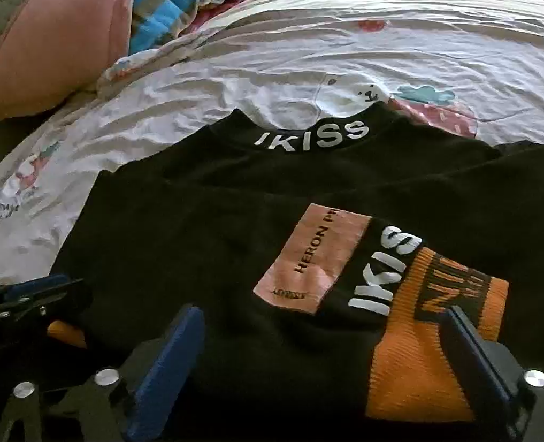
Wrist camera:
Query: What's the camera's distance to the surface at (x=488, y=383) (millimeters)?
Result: Somewhere near 63 mm.
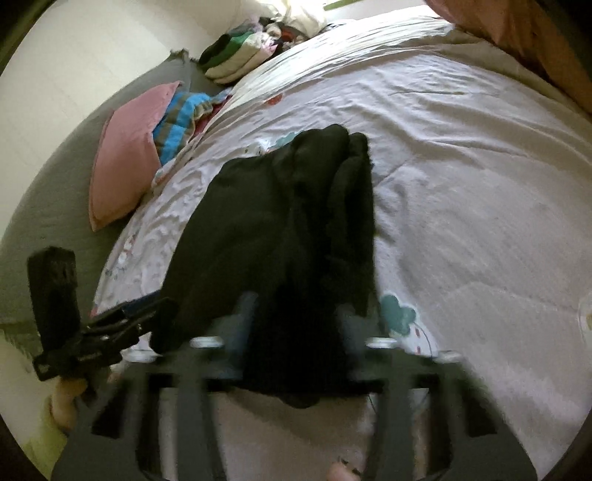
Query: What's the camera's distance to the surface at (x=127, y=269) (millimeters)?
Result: Somewhere near 492 mm.
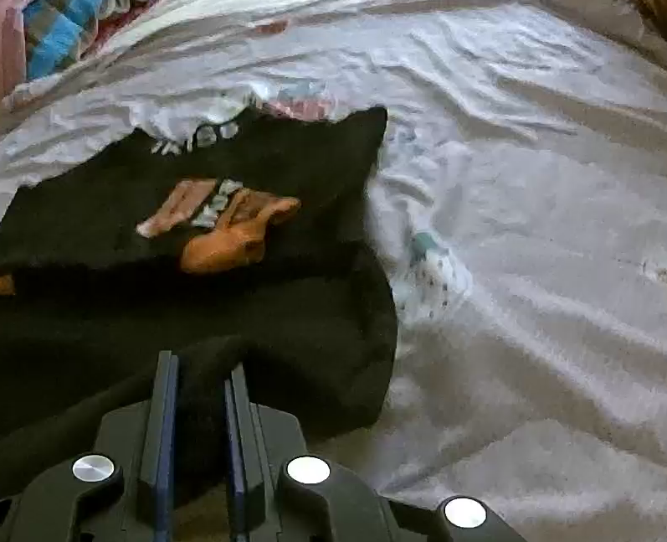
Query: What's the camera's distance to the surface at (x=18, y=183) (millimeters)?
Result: Somewhere near 551 mm.
